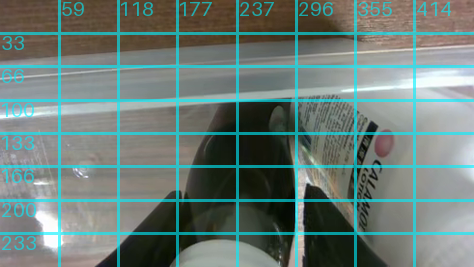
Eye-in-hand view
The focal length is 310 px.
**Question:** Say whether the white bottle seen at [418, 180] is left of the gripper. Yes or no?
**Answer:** no

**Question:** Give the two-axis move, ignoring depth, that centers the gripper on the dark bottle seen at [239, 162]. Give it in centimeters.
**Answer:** 0.3 cm right / 1.3 cm up

